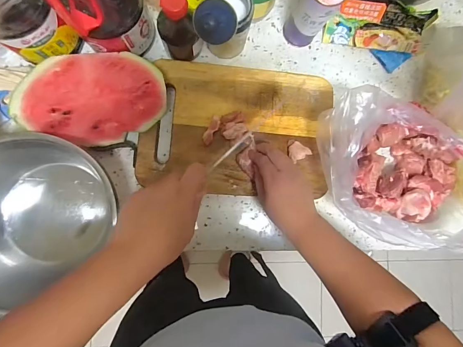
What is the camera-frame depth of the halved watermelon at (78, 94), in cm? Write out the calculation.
Opposite edges: (10, 100), (166, 99)
True size across the view ≈ 21.1 cm
Size in the image = √((166 − 10)² + (100 − 99)²) = 156 px
Focal length ≈ 300 px
Depth = focal length × true size ÷ size in the image = 300 × 21.1 ÷ 156 = 40.6 cm
